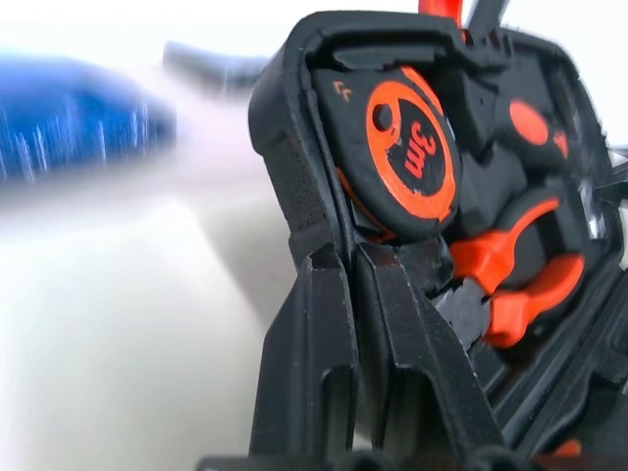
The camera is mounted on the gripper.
nearer item, the tape measure at pixel (409, 149) vs the spot at (488, 72) - The tape measure at pixel (409, 149).
range to the spot at (531, 67) - 20.7 centimetres.
the spot at (533, 351) depth (from camera) - 15.0 centimetres.
the spot at (322, 203) or the spot at (103, 144) in front - The spot at (322, 203).
